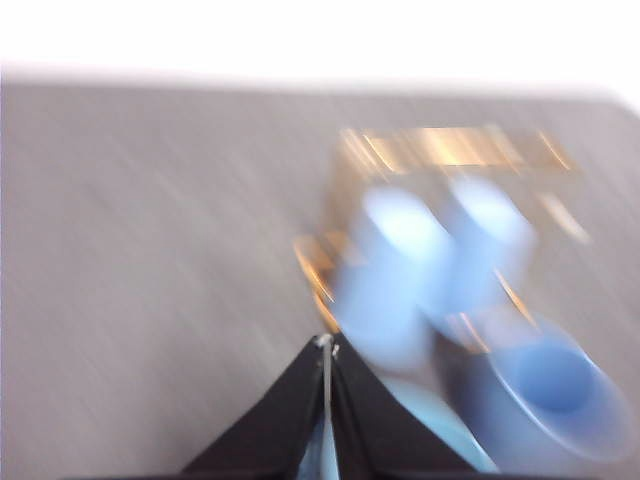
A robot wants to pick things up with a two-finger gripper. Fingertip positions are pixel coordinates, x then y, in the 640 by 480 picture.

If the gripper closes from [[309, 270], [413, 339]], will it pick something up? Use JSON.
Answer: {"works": false, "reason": "misses"}

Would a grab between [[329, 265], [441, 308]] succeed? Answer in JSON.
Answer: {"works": false, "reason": "slips"}

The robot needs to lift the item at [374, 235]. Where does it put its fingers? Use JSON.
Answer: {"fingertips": [[343, 240], [447, 284]]}

